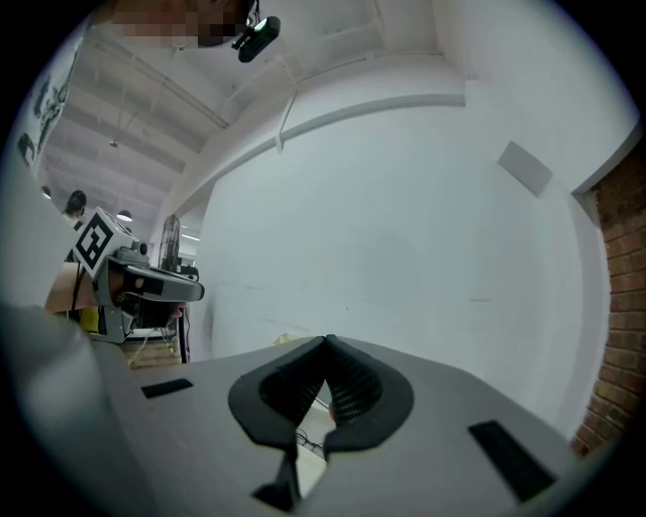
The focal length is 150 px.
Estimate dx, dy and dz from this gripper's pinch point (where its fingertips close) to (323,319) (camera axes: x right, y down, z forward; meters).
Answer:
(0.005, 0.207, 0.521)

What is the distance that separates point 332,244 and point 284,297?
35.4 centimetres

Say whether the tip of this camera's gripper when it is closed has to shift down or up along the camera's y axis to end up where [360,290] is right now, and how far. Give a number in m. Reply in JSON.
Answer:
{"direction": "down", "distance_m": 0.072}

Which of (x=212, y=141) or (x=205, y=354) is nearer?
(x=205, y=354)

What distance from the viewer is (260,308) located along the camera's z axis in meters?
0.793

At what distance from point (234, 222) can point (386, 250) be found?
3.682 feet

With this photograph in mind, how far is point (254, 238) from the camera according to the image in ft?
3.080

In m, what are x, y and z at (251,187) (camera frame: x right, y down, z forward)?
(-0.588, -0.586, 1.114)

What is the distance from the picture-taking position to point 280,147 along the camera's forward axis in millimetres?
1066

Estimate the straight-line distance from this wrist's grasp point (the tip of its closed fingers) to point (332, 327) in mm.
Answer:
550

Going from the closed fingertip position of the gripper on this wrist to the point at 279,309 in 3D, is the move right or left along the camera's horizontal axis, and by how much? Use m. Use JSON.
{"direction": "left", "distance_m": 0.220}

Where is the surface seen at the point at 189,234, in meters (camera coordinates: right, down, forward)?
(-3.306, -0.595, 3.017)

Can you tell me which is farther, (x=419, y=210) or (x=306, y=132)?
(x=306, y=132)

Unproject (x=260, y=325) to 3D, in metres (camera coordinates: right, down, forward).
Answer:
(-0.348, 0.369, 0.771)

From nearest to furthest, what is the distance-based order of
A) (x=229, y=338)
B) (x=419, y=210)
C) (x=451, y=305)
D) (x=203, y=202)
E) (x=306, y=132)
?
(x=451, y=305), (x=419, y=210), (x=229, y=338), (x=306, y=132), (x=203, y=202)

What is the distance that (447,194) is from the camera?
513 mm

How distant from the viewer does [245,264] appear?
3.046 ft

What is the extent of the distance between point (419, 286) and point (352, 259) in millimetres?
281

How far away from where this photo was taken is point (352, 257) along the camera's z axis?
0.635 meters

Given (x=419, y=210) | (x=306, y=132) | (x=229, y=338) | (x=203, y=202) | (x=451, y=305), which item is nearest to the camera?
(x=451, y=305)

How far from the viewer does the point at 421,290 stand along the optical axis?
1.622ft

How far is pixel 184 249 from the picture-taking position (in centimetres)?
329.1

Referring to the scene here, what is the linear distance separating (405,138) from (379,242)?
0.623 metres

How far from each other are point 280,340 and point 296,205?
2.322ft

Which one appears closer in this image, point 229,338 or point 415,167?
point 415,167

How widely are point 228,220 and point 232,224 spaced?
0.104 metres

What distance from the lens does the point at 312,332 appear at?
63.5cm
